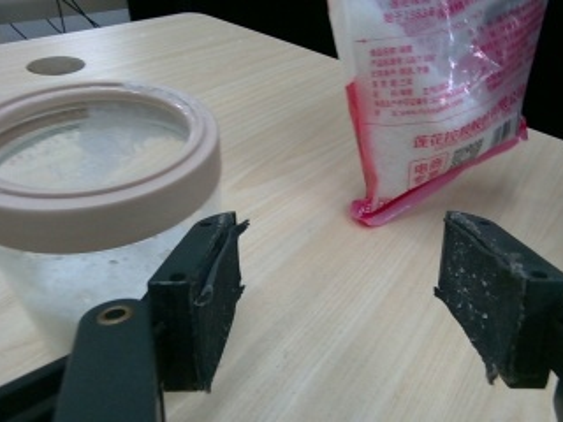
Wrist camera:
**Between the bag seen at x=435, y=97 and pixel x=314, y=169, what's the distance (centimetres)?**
I'd say 10 centimetres.

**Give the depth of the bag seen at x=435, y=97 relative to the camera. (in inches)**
It's roughly 8 inches from the lens.

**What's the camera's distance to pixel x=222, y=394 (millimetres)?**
Close to 154 millimetres.

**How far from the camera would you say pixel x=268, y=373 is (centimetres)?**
16 centimetres.

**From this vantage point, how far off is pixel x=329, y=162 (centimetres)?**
Roughly 29 centimetres.

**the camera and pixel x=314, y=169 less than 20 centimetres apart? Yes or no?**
no

